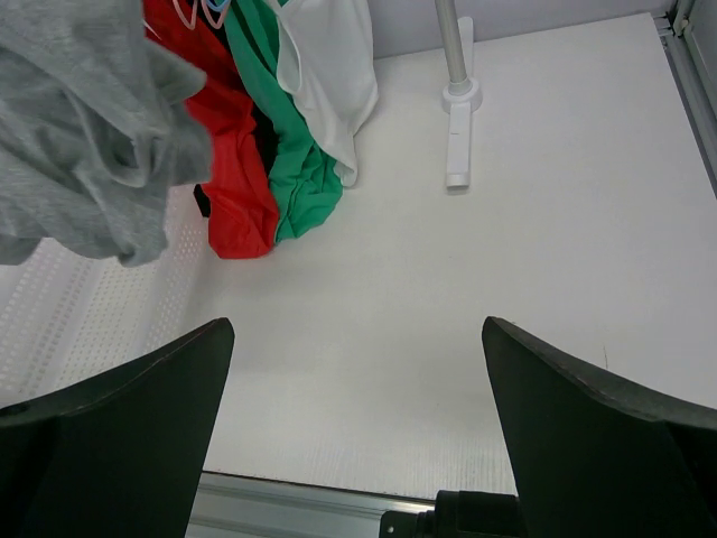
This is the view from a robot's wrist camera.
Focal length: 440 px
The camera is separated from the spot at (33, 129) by 0.26 m.
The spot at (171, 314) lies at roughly 0.60 m from the camera.
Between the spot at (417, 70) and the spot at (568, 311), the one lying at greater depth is the spot at (417, 70).
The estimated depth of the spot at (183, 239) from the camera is 0.67 m.
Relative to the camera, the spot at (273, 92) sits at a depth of 0.53 m.
